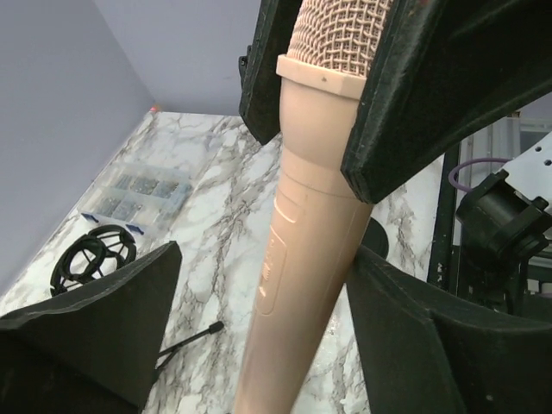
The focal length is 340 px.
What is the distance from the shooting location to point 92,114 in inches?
29.42

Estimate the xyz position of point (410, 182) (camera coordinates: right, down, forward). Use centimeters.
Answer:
(22.5, -4.9, 57.0)

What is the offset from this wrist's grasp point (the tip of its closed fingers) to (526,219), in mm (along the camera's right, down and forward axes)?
(255, -10, 185)

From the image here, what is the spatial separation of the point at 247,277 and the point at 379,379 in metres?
0.443

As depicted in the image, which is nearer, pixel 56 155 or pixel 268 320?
pixel 268 320

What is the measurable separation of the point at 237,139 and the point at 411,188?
376mm

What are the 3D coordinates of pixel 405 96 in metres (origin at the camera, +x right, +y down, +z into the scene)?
(0.026, -0.024, 0.069)

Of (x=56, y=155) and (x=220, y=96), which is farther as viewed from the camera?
(x=220, y=96)

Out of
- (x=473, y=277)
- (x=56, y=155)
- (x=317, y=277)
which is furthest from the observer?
(x=56, y=155)

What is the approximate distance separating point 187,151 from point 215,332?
0.418 m

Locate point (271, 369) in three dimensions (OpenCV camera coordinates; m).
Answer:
(-0.003, 0.070, 0.148)

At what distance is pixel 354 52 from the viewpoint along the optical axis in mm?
81

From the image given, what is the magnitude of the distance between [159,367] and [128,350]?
43.0 cm

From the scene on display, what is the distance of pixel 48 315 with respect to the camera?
0.073 metres

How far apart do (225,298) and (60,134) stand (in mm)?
500

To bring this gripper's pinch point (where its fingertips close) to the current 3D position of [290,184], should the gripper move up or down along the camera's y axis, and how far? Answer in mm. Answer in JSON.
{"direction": "up", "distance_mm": 27}

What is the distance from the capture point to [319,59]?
0.086m

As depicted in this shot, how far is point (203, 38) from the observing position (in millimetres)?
695

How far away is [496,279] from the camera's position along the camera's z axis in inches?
17.26

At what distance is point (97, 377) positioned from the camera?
8.0cm

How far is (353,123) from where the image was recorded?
0.280ft

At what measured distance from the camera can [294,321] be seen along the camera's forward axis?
0.131 meters

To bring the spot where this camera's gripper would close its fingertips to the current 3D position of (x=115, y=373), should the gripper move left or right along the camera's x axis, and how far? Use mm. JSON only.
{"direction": "left", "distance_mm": 37}

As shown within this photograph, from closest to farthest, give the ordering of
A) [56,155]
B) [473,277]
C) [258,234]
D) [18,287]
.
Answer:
[473,277], [258,234], [18,287], [56,155]

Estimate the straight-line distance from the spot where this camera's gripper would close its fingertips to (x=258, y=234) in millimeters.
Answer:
429

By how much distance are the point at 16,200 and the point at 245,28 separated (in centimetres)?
54.4

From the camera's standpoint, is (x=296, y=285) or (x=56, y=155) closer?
(x=296, y=285)
